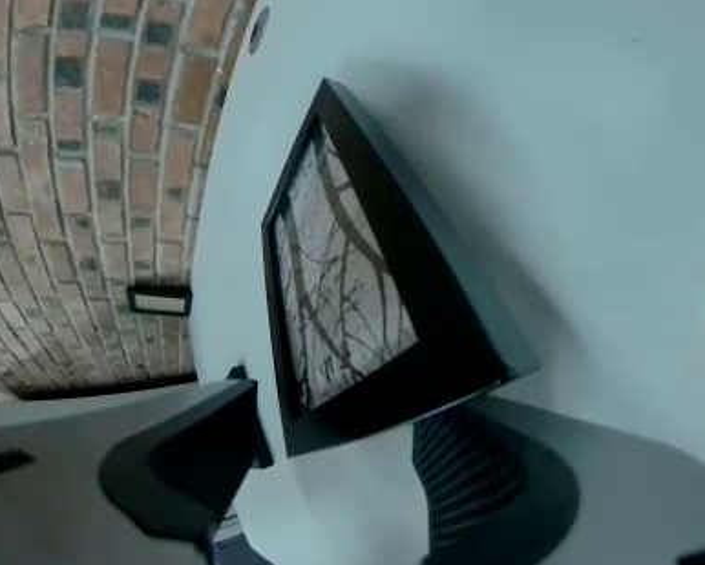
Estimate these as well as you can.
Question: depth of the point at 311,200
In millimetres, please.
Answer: 120 millimetres

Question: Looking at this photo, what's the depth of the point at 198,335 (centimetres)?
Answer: 54.7 centimetres

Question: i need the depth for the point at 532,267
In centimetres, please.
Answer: 7.5 centimetres

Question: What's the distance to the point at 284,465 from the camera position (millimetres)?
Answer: 228 millimetres

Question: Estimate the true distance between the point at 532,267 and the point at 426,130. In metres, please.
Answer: 0.063 metres

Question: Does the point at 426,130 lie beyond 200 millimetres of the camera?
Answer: No

